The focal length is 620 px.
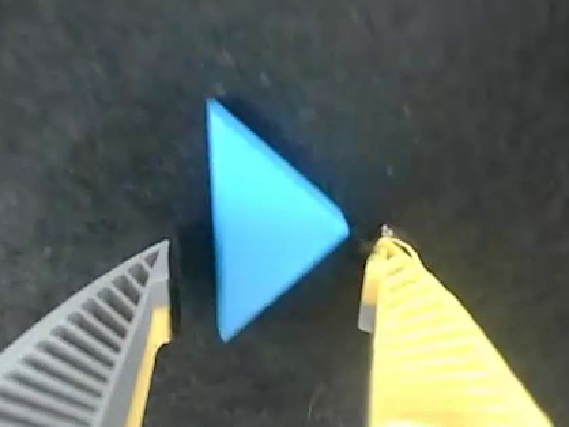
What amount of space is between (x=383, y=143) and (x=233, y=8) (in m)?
0.037

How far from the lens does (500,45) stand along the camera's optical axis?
10.5 cm

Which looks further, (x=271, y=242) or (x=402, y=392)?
(x=271, y=242)

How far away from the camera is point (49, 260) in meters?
0.120

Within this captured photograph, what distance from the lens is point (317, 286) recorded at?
0.431 ft

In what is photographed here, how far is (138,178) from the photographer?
113 mm

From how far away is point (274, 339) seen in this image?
139 millimetres

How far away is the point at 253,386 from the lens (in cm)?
14.6

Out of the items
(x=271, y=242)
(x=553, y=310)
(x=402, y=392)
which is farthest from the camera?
(x=553, y=310)

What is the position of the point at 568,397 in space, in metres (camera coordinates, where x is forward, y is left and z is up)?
(0.157, -0.065, -0.042)

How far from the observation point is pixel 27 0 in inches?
3.65

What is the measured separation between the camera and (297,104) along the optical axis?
0.108m

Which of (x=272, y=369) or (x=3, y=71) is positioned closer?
(x=3, y=71)

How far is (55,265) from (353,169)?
0.202ft

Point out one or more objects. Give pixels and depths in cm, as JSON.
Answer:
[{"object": "blue triangle", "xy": [260, 218], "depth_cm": 10.9}]

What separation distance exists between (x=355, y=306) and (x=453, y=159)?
38 mm

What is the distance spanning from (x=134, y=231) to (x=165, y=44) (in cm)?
3.9

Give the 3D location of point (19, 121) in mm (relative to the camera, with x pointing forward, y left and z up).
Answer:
(105, 47, 16)
